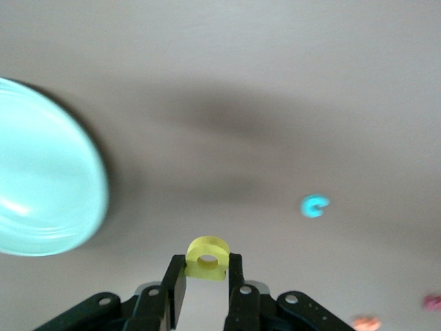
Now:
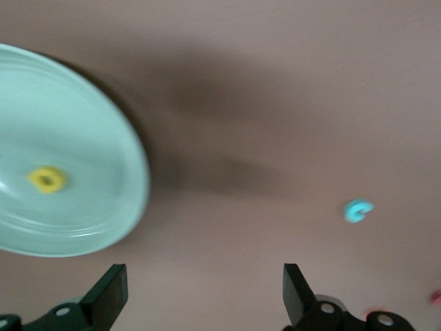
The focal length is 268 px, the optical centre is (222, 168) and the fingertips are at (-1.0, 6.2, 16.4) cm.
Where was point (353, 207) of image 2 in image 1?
[309, 201]
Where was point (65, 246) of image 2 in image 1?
[43, 246]
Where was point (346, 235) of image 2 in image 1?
[304, 229]
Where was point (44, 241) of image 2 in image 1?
[27, 242]
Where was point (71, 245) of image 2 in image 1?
[47, 245]
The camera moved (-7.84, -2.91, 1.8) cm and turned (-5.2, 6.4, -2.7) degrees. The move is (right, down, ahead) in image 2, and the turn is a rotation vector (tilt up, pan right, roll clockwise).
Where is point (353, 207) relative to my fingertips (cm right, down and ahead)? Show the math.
Same point in image 1: (309, 201)
Lens distortion: small
Corrected for the turn = (309, 201) rotated by (5.2, -6.4, 2.7) degrees = (275, 179)
Disparity in x = 275 − 353 = -78 px
Pixels from centre = 275 − 222 = 53 px
Depth = (focal length × move right − pixels from centre × move ahead) / disparity = (268 × (-7.84) − 53 × 1.8) / (-78) = (-2101.12 − 95.4) / (-78) = -2196.52 / (-78) = 28.2 cm
Right of the camera ≈ 13.9 cm
Down from the camera ≈ 4.2 cm
From the fingertips = (right, down, depth) − fingertips = (13.9, 4.2, 28.2) − (-1.0, 6.2, 16.4) = (14.9, -2.0, 11.8) cm
If I closed now, would that point be between the fingertips? no
